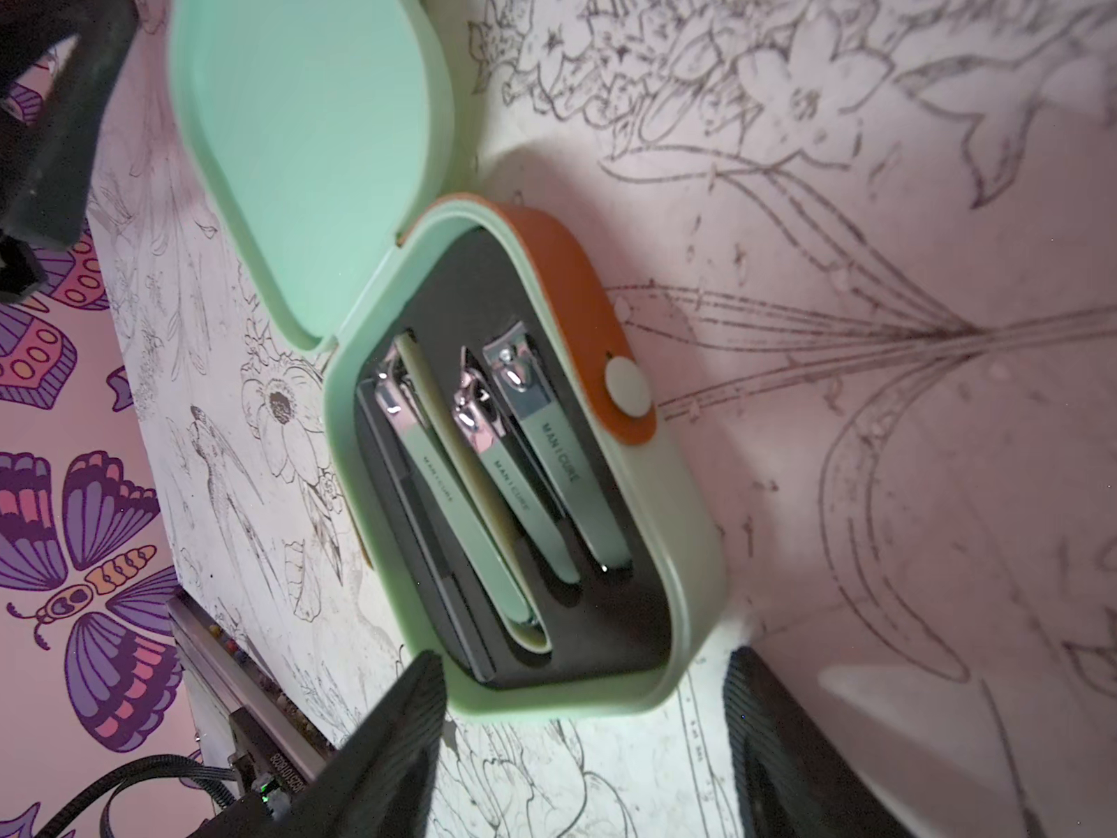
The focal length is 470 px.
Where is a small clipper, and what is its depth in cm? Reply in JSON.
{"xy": [519, 376], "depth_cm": 10.3}
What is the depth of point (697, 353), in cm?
9.1
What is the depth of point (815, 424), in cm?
8.1
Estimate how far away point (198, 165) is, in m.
0.171
